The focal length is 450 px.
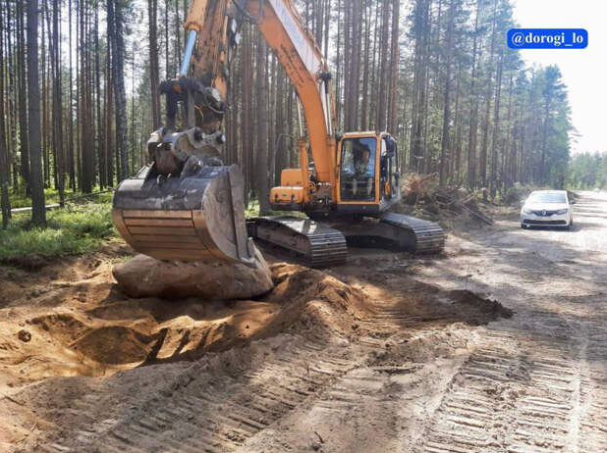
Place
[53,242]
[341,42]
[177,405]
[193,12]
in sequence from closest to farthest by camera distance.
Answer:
[177,405] → [193,12] → [53,242] → [341,42]

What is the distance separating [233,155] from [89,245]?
14296mm

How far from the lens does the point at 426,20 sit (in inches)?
1203

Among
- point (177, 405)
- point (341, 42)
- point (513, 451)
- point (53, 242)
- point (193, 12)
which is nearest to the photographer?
point (513, 451)

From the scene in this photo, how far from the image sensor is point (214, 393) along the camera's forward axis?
3.66 meters

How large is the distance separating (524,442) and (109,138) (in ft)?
82.3

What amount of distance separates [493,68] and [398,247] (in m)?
30.2

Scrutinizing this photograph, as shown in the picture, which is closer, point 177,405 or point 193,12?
point 177,405

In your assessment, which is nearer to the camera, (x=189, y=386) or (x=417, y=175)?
(x=189, y=386)

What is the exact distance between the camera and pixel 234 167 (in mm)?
5052

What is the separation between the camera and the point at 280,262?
397 inches

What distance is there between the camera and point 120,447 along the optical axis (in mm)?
2901

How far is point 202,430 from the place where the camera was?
3.12 m

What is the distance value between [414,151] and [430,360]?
93.7 feet

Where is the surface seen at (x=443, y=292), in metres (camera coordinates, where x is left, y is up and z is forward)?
(-2.23, -1.06, 7.24)

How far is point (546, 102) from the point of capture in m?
58.3

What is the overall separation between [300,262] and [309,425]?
22.9 ft

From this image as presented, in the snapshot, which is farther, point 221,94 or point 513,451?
point 221,94

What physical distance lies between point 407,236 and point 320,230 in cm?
264

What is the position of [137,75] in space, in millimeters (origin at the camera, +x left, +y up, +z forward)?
(14802, 13494, 40359)

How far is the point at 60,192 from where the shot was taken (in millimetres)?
17549

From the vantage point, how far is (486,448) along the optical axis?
2.90 m

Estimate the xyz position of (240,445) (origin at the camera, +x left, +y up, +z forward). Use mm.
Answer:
(411, -1425, 2944)
